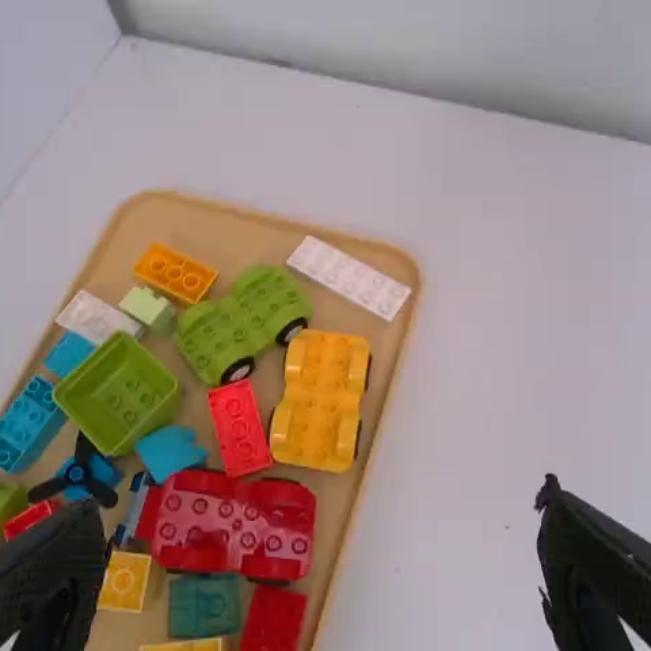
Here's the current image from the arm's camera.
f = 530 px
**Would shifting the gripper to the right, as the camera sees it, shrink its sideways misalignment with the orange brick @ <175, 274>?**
No.

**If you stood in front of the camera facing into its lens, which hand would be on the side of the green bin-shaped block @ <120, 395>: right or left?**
Right.

